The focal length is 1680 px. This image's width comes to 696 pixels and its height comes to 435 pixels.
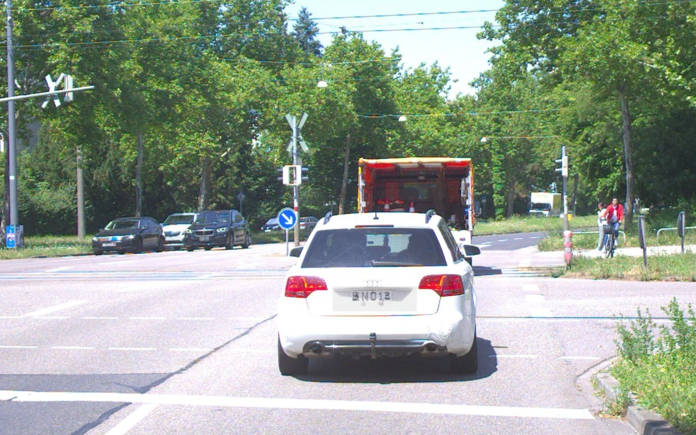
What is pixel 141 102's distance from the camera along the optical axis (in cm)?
7306

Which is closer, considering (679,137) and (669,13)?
(669,13)

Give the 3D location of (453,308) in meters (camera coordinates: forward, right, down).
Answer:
(13.76, 0.87, 0.74)

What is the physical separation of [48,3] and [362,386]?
5905cm

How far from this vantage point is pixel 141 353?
17.1 m

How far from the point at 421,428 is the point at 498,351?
5.46 m

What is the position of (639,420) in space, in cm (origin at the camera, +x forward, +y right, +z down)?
(1173, 205, 141)

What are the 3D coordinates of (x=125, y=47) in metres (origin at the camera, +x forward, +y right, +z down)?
(72.53, -9.58, -7.25)

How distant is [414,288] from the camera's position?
1375 cm

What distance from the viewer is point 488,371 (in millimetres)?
14432

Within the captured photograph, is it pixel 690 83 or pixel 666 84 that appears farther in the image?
pixel 666 84

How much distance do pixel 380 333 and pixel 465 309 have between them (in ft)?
2.39

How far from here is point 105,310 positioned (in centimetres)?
2350

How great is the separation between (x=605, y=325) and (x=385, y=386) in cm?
610

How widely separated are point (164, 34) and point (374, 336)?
67312 millimetres

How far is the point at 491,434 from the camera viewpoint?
11.1m

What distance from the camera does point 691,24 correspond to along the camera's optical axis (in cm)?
5722

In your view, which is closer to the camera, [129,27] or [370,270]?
[370,270]

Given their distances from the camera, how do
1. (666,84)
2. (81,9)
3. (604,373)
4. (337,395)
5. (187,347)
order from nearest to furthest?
(337,395)
(604,373)
(187,347)
(666,84)
(81,9)

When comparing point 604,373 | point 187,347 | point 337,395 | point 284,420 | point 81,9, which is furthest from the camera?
point 81,9

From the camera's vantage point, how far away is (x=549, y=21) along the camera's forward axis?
63766 millimetres

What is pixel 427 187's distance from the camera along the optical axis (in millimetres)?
35654

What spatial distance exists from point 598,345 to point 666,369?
172 inches
